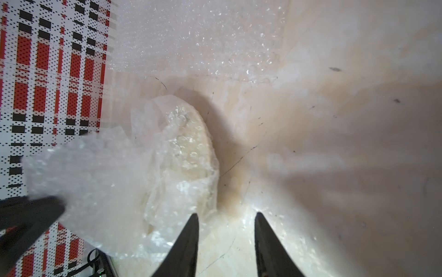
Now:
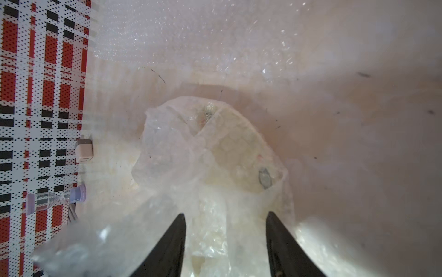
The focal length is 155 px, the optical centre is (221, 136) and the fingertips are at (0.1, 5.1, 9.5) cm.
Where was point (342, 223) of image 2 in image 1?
[320, 215]
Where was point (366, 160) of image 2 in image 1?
[340, 152]
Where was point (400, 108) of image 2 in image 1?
[368, 99]
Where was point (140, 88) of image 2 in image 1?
[146, 95]
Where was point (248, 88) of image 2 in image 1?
[235, 89]
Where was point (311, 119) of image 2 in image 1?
[289, 114]
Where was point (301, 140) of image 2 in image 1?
[281, 135]
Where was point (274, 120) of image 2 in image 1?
[258, 117]
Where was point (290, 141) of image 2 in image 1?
[271, 136]
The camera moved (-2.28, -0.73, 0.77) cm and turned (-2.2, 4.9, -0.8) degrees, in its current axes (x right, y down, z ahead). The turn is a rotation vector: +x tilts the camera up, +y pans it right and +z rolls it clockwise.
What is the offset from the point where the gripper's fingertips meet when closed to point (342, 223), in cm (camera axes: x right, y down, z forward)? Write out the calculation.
In image 1: (320, 215)
Lens distortion: small
Corrected for the turn = (320, 215) rotated by (2.2, -4.9, 0.8) degrees = (300, 205)
Shift in x = 300 - 342 = -42 px
Pixels from centre = 300 - 221 = 79 px
Depth = (focal length · move right - pixels from centre · move ahead) / shift = (155 · (-2.28) - 79 · 0.77) / (-42) = (-353.4 - 60.83) / (-42) = -414.23 / (-42) = 9.9 cm
Right of the camera ≈ 7.7 cm
Down from the camera ≈ 5.2 cm
From the fingertips = (right, down, depth) - fingertips = (7.7, 5.2, 9.9) - (0.1, 5.1, 9.5) = (7.6, 0.1, 0.4) cm
Between the fingers? no
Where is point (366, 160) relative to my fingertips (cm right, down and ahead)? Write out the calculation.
In image 1: (340, 152)
Lens distortion: small
Corrected for the turn = (340, 152) rotated by (2.2, -4.9, 0.8) degrees = (320, 147)
Shift in x = 320 - 366 = -46 px
Pixels from centre = 320 - 221 = 99 px
Depth = (focal length · move right - pixels from centre · move ahead) / shift = (155 · (-2.28) - 99 · 0.77) / (-46) = (-353.4 - 76.23) / (-46) = -429.63 / (-46) = 9.3 cm
Right of the camera ≈ 8.8 cm
Down from the camera ≈ 1.3 cm
From the fingertips = (right, down, depth) - fingertips = (8.8, 1.3, 9.3) - (0.1, 5.1, 9.5) = (8.7, -3.8, -0.2) cm
Between the fingers? no
